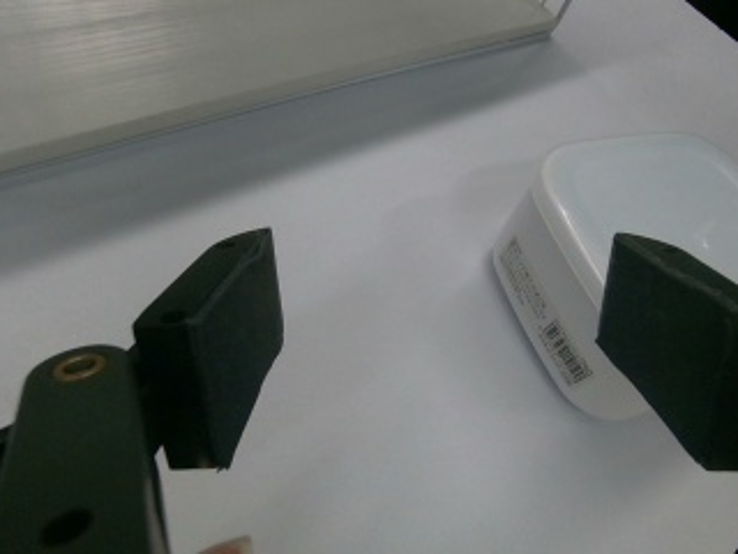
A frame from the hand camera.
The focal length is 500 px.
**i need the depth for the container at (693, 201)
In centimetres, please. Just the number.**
21.1

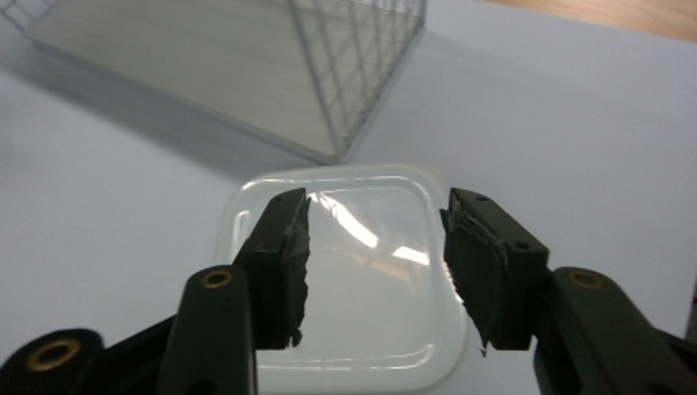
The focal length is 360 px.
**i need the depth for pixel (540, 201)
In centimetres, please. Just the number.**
24.2

